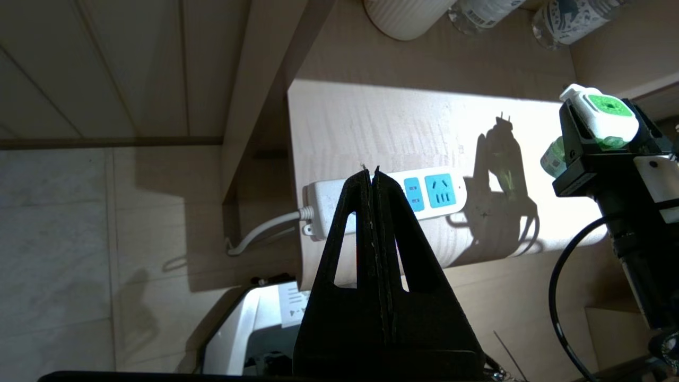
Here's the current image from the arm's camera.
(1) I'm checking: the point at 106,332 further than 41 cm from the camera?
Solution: yes
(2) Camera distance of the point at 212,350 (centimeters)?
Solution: 75.1 cm
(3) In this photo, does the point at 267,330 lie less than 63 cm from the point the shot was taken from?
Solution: no
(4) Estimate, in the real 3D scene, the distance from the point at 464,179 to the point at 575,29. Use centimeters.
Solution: 28.0 cm
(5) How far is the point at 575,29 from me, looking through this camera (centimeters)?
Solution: 47.2 cm
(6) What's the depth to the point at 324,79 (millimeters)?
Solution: 364 mm
